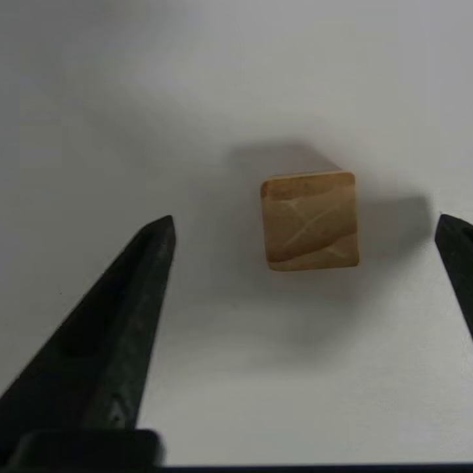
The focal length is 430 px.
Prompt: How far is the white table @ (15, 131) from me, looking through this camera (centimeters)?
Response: 14.0 centimeters

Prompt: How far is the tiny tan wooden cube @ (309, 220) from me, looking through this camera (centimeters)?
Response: 11.2 centimeters

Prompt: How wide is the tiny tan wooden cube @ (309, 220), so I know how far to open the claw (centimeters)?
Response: 2.5 centimeters

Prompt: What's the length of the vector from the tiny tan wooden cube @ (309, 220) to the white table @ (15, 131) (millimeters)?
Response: 104 millimeters

